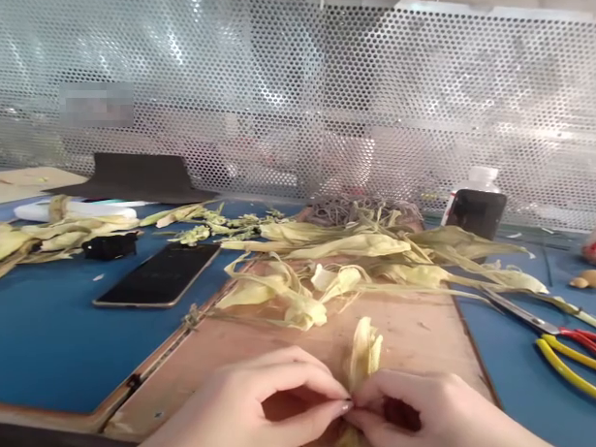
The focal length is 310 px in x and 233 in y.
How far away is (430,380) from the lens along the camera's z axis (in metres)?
0.165

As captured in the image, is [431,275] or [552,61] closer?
[431,275]

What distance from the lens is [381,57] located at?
1.855 feet

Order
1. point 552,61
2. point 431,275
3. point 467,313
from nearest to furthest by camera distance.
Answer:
1. point 467,313
2. point 431,275
3. point 552,61

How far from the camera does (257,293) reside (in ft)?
1.085

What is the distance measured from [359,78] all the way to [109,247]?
561 millimetres

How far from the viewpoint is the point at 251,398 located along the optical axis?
16.7 centimetres

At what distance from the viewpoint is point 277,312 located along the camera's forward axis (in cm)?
32.4

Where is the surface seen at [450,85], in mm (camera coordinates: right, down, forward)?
(285, -343, 552)

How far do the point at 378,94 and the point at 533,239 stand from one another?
1.606 ft

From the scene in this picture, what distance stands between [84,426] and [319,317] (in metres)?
0.185

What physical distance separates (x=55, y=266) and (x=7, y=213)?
24.5 centimetres

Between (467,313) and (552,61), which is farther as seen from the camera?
(552,61)

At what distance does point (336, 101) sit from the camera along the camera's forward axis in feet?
2.044

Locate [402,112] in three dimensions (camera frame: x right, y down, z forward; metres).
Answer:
(0.207, -0.290, 0.596)

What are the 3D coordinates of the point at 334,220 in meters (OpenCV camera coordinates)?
(0.075, -0.007, 0.601)

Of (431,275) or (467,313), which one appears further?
(431,275)

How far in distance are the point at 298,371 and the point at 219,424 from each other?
0.049 metres

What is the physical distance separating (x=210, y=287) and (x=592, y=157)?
74.9cm

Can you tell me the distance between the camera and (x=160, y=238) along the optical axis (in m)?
0.494

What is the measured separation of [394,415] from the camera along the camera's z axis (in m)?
0.190

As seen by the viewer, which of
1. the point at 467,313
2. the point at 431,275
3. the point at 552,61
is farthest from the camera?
the point at 552,61

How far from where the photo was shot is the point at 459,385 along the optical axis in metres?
0.163
